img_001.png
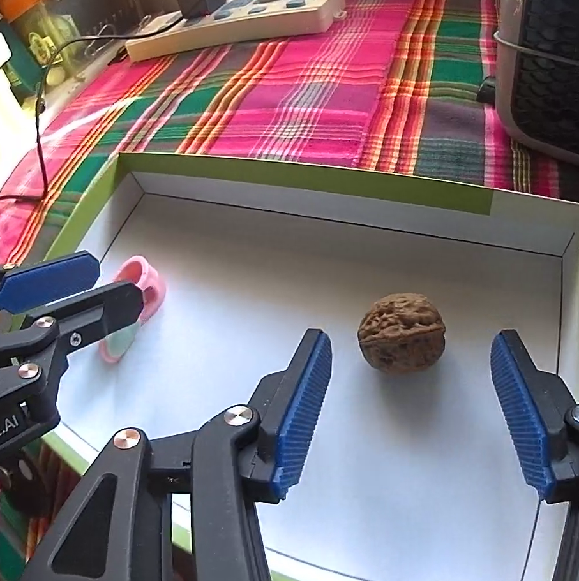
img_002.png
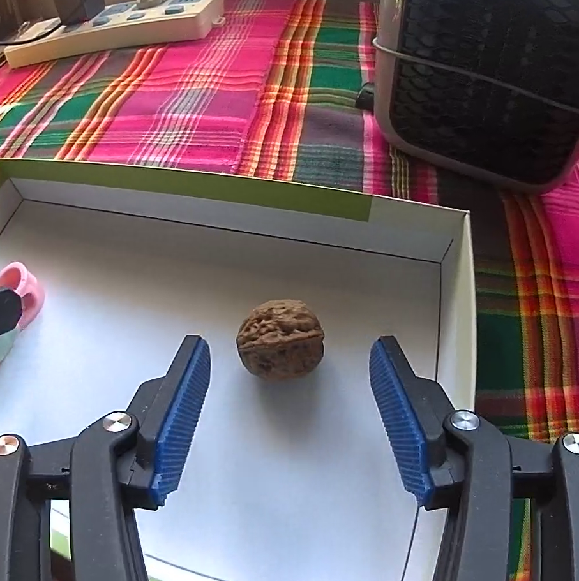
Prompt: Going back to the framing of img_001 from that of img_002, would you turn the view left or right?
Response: Left.

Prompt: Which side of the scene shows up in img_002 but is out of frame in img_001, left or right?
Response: Right.

